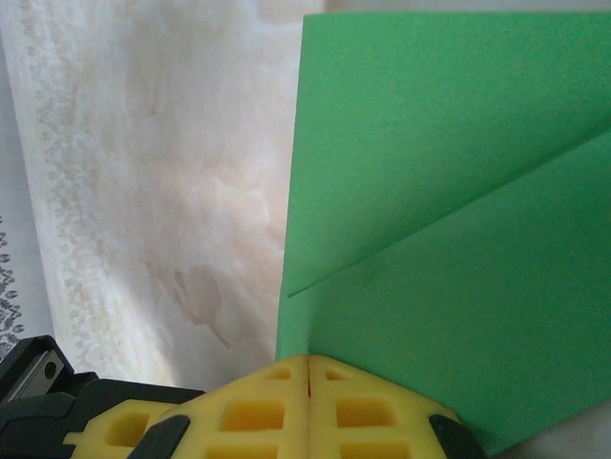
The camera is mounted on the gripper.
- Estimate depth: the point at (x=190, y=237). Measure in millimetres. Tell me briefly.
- 143 millimeters or so.
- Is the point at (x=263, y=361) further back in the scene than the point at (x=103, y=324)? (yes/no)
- No
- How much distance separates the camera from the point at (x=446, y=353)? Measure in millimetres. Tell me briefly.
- Its depth is about 65 millimeters.
